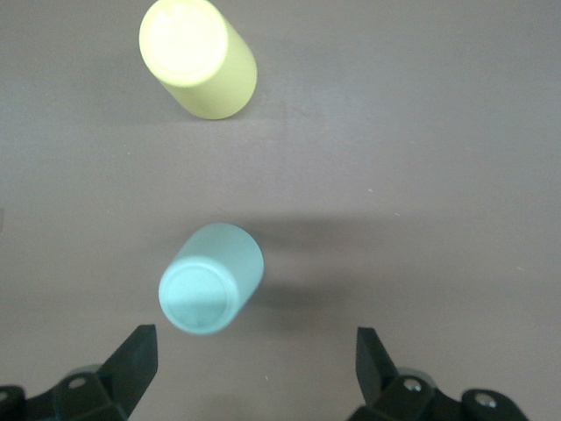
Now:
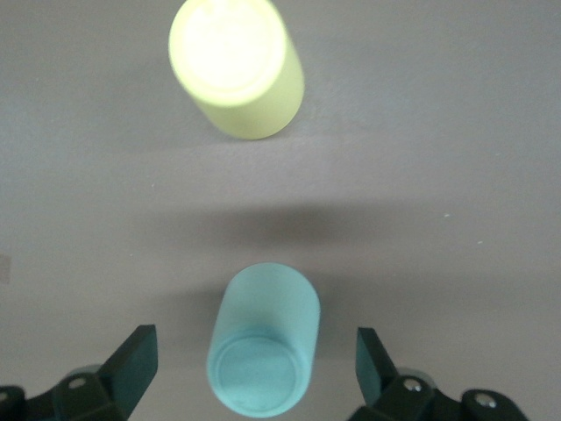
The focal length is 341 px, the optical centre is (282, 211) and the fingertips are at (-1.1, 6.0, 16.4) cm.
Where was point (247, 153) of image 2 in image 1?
[208, 130]
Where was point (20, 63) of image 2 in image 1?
[21, 44]
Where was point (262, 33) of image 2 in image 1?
[209, 31]
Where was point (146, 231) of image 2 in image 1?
[123, 192]
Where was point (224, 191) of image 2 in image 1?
[189, 162]
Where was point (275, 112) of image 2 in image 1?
[227, 96]
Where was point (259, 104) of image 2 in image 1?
[209, 87]
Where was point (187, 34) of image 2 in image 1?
[153, 30]
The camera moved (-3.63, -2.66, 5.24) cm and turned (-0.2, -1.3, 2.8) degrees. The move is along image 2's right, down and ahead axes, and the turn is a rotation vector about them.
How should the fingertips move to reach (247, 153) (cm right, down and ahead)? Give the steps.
Match in image 1: (208, 130)
Lens distortion: small
Corrected for the turn = (208, 130) rotated by (0.2, 1.3, -2.8) degrees = (212, 133)
Disparity in x = 212 - 247 = -35 px
Pixels from centre = 212 - 282 = -70 px
Depth = (focal length * move right - pixels from centre * move ahead) / disparity = (341 * (-3.63) - (-70) * 5.24) / (-35) = (-1237.83 - (-366.8)) / (-35) = -871.03 / (-35) = 24.9 cm
Right of the camera = (x - centre x) * depth / focal length = (247 - 282) * 24.9 / 341 = -2.6 cm
Down from the camera = (y - centre y) * depth / focal length = (153 - 211) * 24.9 / 341 = -4.2 cm
From the fingertips = (right, down, depth) - fingertips = (-2.6, -4.2, 24.9) - (-1.1, 6.0, 16.4) = (-1.5, -10.2, 8.5) cm
Would the fingertips close on that exact spot? no
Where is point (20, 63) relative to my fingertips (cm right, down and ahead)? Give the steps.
Match in image 1: (21, 44)
Lens distortion: small
Corrected for the turn = (21, 44) rotated by (0.2, 1.3, -2.8) degrees = (25, 58)
Disparity in x = 25 - 20 = 5 px, too small to triangulate
Depth by eye ≈ 24.6 cm
Right of the camera ≈ -19.2 cm
Down from the camera ≈ -10.8 cm
From the fingertips = (right, down, depth) - fingertips = (-19.2, -10.8, 24.6) - (-1.1, 6.0, 16.4) = (-18.1, -16.8, 8.2) cm
Would the fingertips close on that exact spot? no
